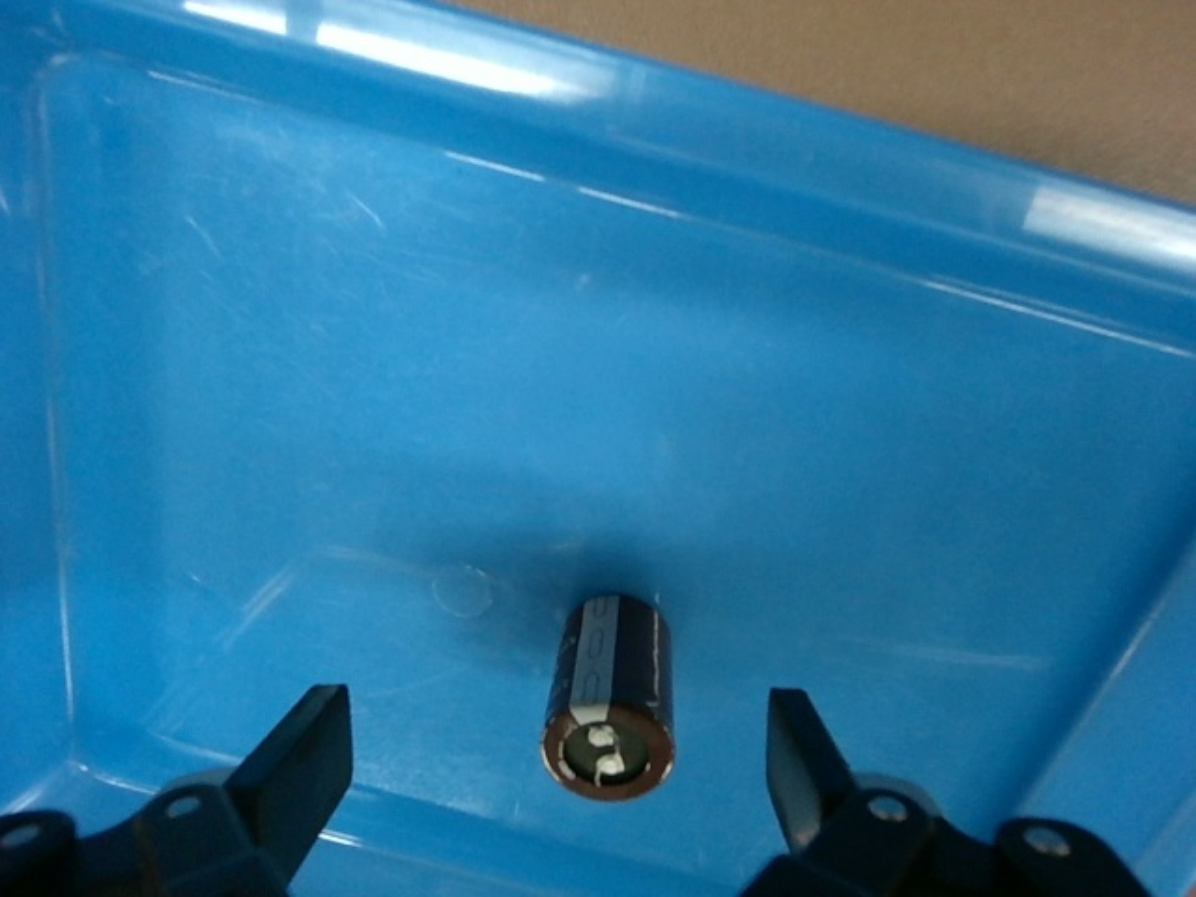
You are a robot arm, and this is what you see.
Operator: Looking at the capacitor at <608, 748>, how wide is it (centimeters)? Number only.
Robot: 2.8
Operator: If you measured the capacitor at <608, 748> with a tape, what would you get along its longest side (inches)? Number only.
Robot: 1.9
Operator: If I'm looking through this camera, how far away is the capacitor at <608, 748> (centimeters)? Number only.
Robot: 15.9
